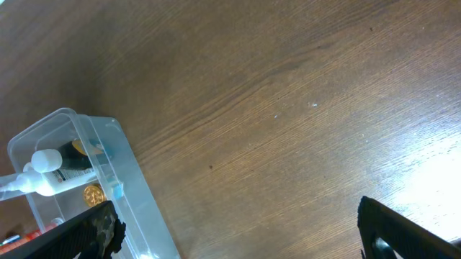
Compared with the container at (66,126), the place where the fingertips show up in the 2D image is lower.
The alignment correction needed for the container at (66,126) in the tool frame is 24 centimetres left and 7 centimetres down.
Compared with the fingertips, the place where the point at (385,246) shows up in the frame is lower.
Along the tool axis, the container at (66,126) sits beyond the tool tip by 24 centimetres.
